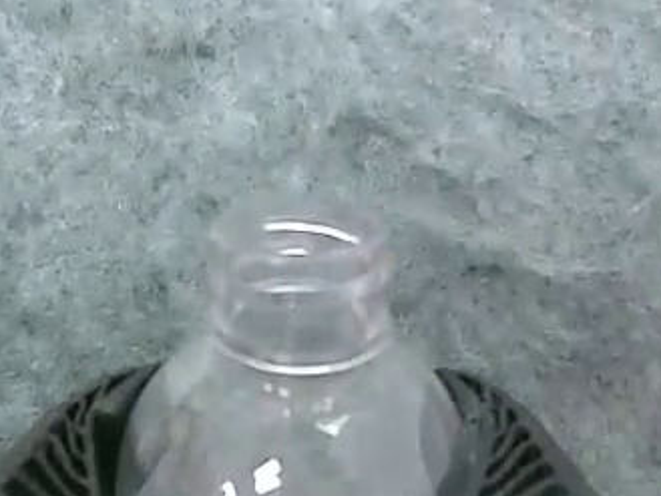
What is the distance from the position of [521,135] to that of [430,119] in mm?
24

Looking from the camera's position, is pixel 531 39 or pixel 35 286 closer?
pixel 35 286

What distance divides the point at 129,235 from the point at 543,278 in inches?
3.85

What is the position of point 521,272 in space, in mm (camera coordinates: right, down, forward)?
(46, 6, 217)

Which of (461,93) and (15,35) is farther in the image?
(461,93)

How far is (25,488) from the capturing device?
0.326 feet

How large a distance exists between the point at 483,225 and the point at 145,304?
0.272 ft

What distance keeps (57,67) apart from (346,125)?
0.226 feet

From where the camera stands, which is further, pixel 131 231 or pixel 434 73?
pixel 434 73

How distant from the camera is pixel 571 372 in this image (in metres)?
0.211

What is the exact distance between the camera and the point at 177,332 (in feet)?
0.629

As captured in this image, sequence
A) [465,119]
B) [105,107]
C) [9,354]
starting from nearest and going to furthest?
[9,354] → [105,107] → [465,119]

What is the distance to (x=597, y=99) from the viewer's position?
24.2 centimetres

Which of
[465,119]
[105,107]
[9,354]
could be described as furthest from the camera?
[465,119]

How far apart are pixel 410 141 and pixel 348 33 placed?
0.033 meters

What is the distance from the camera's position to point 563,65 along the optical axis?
0.244m

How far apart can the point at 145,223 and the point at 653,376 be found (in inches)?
4.89

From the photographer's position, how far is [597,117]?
0.240m

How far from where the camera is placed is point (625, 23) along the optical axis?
25.5cm

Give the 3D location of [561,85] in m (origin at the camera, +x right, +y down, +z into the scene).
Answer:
(0.062, -0.044, 0.241)

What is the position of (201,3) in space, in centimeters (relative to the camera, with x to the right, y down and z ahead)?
(-3.2, -6.1, 22.4)

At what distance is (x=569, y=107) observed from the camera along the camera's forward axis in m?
0.239

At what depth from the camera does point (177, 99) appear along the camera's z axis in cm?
21.3
